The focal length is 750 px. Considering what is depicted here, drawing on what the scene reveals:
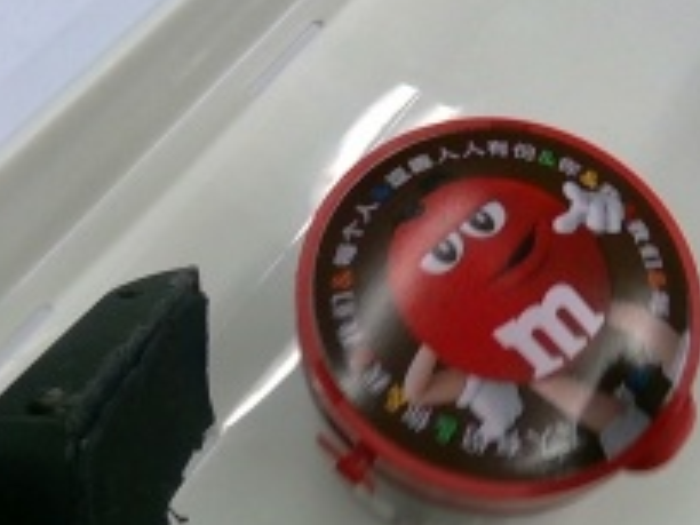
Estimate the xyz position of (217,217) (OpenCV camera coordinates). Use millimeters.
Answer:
(-36, -12, 213)

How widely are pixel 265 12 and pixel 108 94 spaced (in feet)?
0.20

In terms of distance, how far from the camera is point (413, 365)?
0.362 feet

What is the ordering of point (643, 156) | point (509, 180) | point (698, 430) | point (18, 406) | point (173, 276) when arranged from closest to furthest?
1. point (18, 406)
2. point (173, 276)
3. point (509, 180)
4. point (698, 430)
5. point (643, 156)

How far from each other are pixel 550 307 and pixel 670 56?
0.500 ft

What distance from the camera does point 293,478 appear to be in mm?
182

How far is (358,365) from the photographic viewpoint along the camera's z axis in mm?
111

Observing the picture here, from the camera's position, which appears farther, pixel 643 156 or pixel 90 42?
pixel 90 42

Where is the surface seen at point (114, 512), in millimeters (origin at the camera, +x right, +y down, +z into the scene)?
(-22, 24, 72)

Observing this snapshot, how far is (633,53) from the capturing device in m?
0.23

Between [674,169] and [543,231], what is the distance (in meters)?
0.12

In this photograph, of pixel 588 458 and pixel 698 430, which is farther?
pixel 698 430

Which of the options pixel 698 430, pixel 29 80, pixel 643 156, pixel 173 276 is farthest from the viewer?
pixel 29 80

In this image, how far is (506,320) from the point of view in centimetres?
11.2

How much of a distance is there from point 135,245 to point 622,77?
154 millimetres

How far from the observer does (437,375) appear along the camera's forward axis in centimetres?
10.9

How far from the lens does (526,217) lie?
0.394 feet

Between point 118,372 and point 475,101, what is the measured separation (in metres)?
0.17

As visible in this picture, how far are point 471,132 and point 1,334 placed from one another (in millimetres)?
138

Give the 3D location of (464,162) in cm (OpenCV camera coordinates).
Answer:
(2.0, -1.7, 12.6)

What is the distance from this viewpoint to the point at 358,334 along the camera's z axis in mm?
113

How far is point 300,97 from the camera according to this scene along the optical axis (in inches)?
8.98

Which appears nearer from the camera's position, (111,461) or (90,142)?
(111,461)
